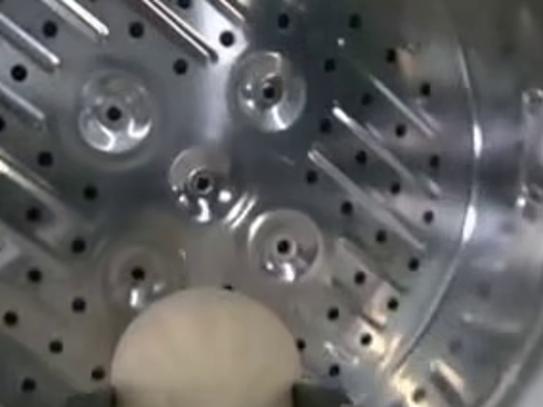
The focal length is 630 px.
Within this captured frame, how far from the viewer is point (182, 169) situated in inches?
11.33

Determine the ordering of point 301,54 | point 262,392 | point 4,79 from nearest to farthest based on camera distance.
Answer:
1. point 262,392
2. point 4,79
3. point 301,54

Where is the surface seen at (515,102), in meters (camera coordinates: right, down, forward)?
(0.109, -0.045, 0.307)

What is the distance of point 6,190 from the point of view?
10.45 inches

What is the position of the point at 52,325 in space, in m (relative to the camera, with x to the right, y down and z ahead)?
(-0.101, 0.056, 0.277)

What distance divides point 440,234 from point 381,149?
2.04 inches

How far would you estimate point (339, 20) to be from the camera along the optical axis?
0.31m

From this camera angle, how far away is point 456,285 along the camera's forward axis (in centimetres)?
31.9

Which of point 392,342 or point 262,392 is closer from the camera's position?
point 262,392

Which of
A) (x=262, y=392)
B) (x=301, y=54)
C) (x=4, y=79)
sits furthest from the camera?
(x=301, y=54)

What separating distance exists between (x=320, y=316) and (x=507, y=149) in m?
0.12

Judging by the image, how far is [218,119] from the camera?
0.29 m

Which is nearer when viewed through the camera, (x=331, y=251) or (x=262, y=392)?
(x=262, y=392)

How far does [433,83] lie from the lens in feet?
1.06

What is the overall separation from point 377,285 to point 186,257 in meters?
0.10

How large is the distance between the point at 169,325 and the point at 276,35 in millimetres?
145

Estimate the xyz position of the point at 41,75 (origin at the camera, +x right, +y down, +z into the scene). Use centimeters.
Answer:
(-9.9, -5.5, 26.6)

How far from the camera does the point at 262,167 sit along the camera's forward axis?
11.81 inches

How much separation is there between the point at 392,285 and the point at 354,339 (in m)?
0.03

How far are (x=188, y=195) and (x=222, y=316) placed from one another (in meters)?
0.08

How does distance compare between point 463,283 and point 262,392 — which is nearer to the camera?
point 262,392

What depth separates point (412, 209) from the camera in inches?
12.78

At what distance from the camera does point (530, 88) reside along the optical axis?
297mm
